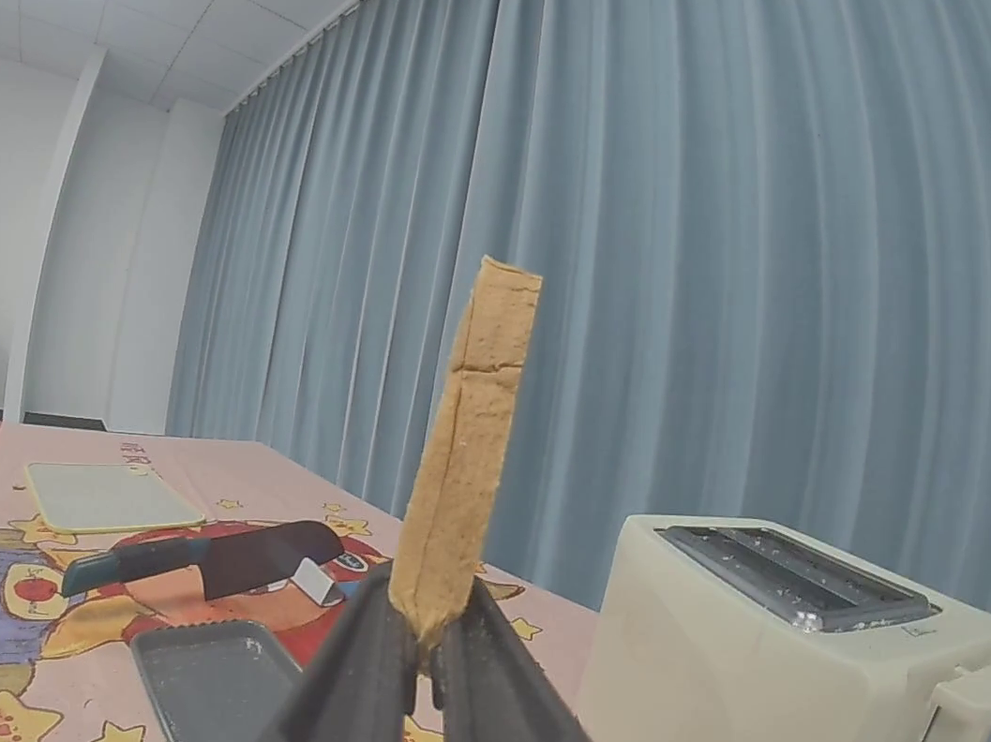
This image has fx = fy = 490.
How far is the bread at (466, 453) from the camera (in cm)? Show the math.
True size ≈ 1.4 cm
Opposite edges: (425, 445), (504, 462)
Size in the image = √((504 − 425)² + (462 − 445)²) = 81 px
Depth = focal length × true size ÷ size in the image = 490 × 1.4 ÷ 81 = 8.5 cm
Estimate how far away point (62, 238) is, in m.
3.168
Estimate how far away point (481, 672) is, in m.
0.066
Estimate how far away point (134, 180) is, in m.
3.518
